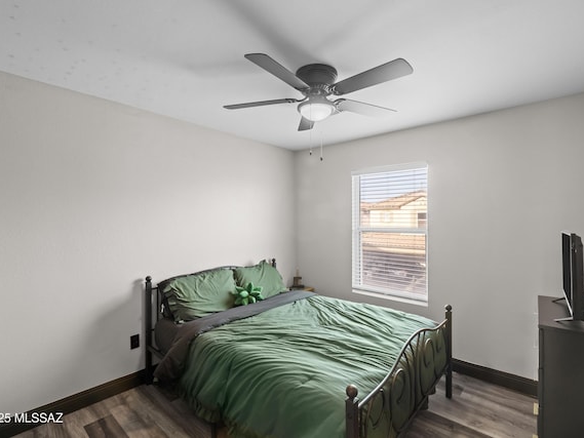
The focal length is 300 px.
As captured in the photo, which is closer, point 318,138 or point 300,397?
point 300,397

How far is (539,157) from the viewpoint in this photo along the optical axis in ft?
8.12

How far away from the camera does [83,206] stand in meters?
2.47

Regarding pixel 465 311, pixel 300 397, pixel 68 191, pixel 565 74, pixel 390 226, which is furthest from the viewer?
pixel 390 226

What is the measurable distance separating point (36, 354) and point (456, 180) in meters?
3.79

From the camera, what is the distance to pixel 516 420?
7.12ft

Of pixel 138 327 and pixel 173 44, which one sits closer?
pixel 173 44

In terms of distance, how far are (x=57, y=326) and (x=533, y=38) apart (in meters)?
3.66

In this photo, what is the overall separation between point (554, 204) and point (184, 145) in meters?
3.40

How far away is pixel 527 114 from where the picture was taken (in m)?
2.53

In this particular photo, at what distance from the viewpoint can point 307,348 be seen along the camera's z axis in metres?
2.02

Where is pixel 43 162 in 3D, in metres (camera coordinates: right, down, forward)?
(-1.83, -0.42, 2.28)

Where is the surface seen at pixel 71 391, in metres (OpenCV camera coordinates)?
(-1.69, 1.33, 2.38)

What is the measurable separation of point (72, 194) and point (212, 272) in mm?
1361

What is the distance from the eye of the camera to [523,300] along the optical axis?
2.54 m

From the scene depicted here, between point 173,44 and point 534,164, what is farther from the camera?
point 534,164

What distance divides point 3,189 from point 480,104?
369cm

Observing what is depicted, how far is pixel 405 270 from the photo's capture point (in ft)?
11.0

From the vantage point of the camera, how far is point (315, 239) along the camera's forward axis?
4136 mm

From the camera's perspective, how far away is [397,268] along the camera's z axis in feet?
11.3

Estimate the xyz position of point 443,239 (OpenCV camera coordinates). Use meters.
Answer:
(1.55, 0.21, 3.01)

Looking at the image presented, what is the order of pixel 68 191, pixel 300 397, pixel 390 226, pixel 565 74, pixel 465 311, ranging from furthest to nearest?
pixel 390 226, pixel 465 311, pixel 68 191, pixel 565 74, pixel 300 397

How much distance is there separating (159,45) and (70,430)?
2.63 meters
